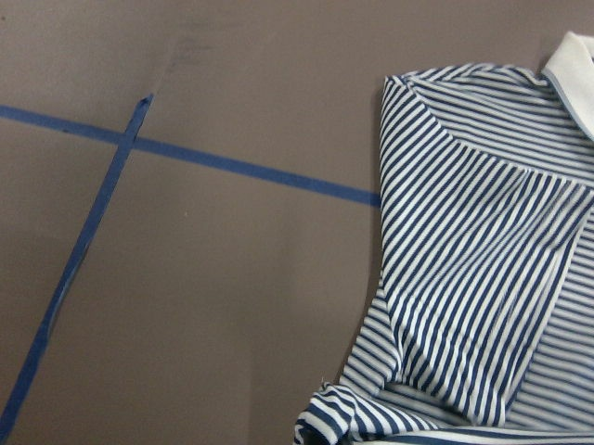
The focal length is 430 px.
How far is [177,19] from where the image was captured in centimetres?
35.8

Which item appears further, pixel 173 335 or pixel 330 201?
pixel 330 201

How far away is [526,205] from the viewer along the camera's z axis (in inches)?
11.68

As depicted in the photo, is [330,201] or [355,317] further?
[330,201]

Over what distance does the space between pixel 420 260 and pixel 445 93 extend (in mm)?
132

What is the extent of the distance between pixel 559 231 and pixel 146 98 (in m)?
0.313

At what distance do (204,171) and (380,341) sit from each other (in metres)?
0.169

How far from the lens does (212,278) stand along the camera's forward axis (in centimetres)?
28.7

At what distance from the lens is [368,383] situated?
0.862 ft

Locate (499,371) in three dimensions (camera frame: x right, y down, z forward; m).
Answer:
(0.124, 0.089, 0.263)

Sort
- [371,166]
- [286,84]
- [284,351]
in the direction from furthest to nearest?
[286,84]
[371,166]
[284,351]

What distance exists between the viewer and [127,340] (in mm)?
273

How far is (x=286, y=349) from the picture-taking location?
27.0 centimetres

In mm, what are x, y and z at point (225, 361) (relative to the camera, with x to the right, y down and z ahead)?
(-45, 85, 269)

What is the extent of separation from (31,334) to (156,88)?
0.196 meters

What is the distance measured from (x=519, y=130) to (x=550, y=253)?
0.308 ft

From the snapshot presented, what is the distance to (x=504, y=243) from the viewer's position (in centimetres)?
28.9

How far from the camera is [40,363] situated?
10.60 inches

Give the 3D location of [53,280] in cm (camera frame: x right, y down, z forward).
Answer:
(-16.2, 3.7, 28.7)

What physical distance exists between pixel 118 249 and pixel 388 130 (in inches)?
8.25

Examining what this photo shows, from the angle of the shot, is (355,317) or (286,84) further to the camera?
(286,84)

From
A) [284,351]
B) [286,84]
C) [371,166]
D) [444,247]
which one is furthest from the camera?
[286,84]

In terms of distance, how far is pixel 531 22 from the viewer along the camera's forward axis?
0.353 meters
